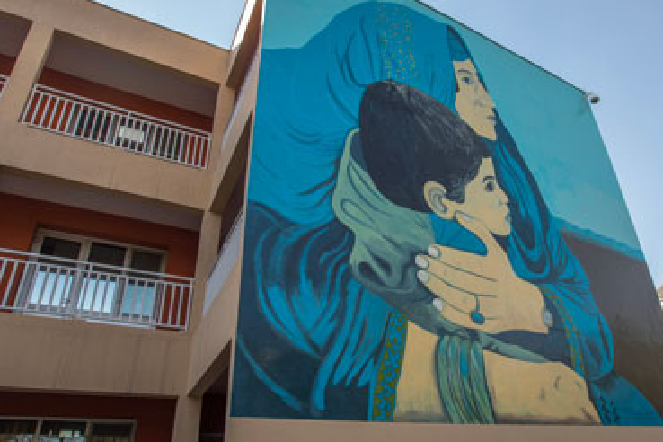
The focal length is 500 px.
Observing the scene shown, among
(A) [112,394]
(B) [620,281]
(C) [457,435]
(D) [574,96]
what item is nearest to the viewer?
(C) [457,435]

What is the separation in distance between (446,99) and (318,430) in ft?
23.8

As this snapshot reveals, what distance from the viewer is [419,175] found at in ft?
29.4

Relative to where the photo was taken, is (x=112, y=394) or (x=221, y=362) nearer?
(x=221, y=362)

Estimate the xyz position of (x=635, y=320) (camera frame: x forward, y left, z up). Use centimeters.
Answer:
(1017, -686, -223)

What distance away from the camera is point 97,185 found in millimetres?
9958

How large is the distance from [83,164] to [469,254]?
284 inches

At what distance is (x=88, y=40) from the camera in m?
11.5

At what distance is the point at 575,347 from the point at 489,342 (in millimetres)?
2321

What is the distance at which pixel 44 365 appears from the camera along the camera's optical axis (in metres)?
7.97

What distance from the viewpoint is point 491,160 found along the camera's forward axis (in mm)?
10231

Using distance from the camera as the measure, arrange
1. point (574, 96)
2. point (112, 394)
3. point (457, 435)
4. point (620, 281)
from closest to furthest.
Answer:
point (457, 435)
point (112, 394)
point (620, 281)
point (574, 96)

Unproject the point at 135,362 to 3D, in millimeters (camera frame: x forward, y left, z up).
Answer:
(8426, 3102, -2312)

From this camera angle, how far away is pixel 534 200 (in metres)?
10.4

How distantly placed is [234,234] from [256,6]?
5.41 m

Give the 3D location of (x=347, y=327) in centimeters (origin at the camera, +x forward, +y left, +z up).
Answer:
(681, -25, -149)

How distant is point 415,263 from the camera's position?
7890 mm

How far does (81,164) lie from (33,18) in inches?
136

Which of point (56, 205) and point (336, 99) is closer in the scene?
point (336, 99)

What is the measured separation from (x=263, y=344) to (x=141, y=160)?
224 inches

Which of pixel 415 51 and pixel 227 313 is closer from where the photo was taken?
pixel 227 313

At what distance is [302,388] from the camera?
6.17 meters

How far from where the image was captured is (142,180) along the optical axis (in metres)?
10.3
